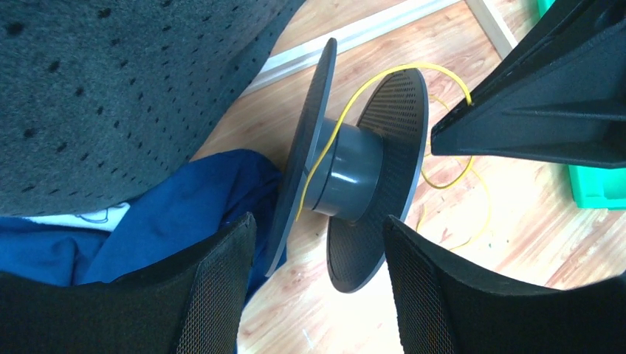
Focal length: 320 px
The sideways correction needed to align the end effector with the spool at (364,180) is 34 mm to the right.
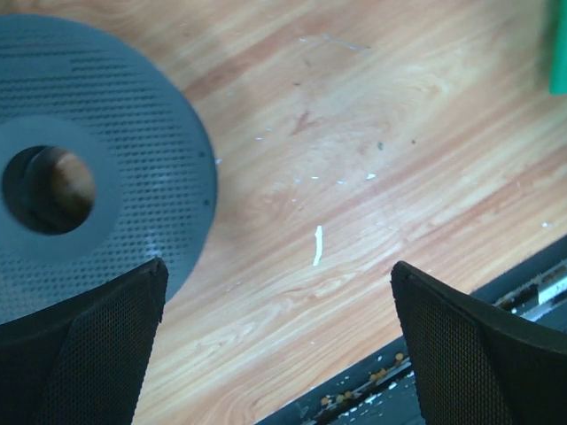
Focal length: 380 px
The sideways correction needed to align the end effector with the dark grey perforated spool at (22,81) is 149 mm to the left.
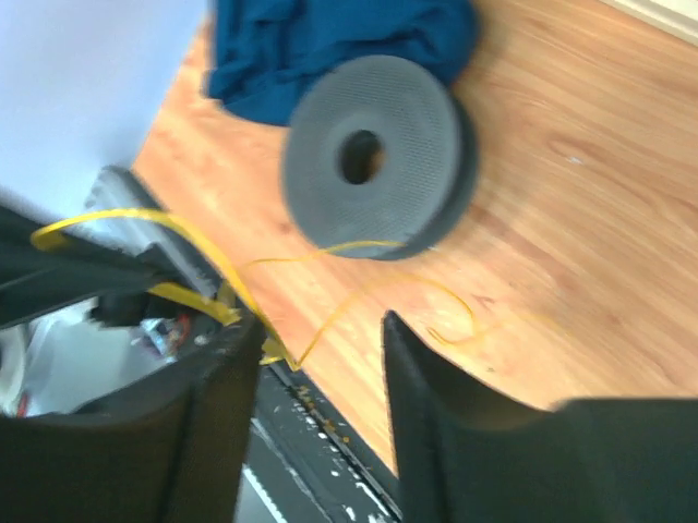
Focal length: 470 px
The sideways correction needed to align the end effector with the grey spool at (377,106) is 41 mm to the right.
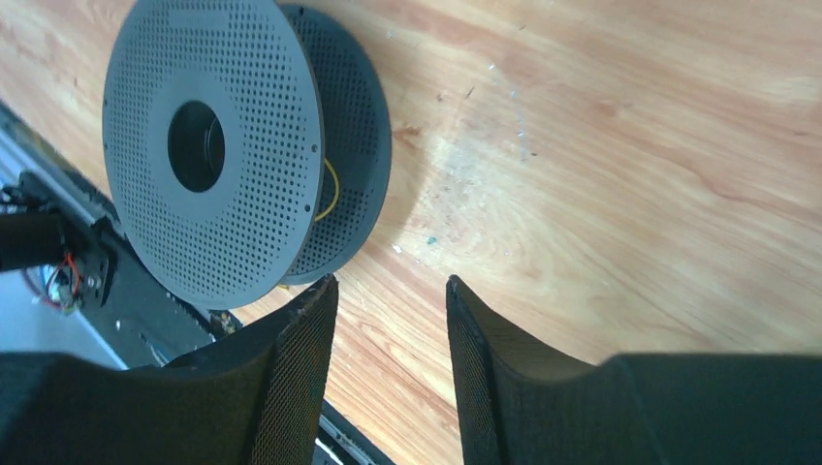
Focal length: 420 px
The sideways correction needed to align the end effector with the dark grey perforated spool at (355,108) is 28 mm to the left.
